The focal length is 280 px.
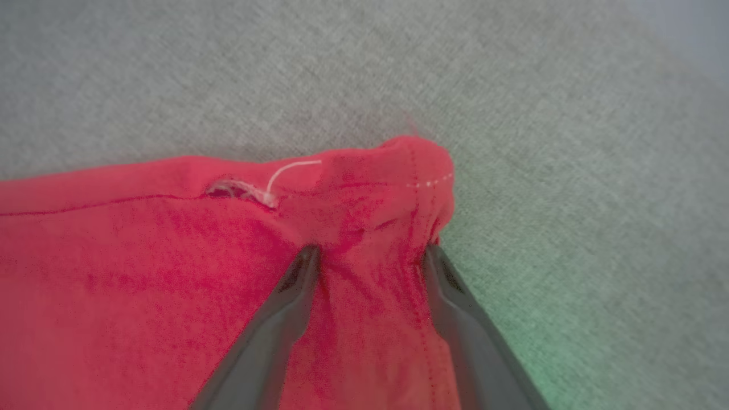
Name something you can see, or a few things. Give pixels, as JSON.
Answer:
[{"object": "red cloth", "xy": [142, 257]}]

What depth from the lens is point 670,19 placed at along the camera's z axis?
0.102m
